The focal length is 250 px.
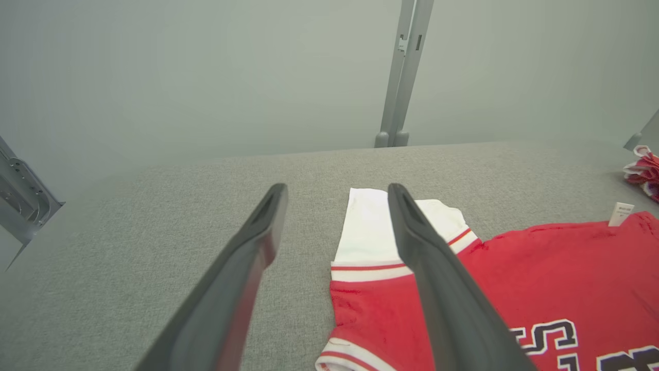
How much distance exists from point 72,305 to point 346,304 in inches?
9.89

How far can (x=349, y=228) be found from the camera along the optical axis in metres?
0.280

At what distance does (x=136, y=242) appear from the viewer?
268mm

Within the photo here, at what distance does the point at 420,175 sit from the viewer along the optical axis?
1.223 ft

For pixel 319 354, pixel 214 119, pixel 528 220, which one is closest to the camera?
pixel 319 354

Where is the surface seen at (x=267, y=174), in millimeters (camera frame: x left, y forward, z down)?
(89, 366, -5)

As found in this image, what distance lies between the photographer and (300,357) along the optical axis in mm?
191

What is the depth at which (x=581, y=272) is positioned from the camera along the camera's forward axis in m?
0.248

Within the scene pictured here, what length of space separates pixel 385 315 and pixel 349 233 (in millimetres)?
88

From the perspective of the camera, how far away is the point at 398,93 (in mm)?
682

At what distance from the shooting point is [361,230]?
0.274m

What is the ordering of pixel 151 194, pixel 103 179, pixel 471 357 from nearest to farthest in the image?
pixel 471 357, pixel 151 194, pixel 103 179

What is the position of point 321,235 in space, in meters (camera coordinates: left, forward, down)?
(0.008, 0.278, 0.064)

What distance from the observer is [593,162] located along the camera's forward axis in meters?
0.439

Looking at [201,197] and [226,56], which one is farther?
[226,56]

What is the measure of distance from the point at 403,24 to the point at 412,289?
587mm

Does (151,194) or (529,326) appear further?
(151,194)

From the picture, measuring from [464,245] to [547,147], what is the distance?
1.271 feet

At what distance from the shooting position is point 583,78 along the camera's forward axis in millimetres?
728

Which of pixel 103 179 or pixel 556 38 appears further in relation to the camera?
pixel 556 38

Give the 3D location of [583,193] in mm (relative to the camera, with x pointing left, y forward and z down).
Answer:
(-380, 356, 24)

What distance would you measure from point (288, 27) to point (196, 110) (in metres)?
0.297

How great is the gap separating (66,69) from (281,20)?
0.475m
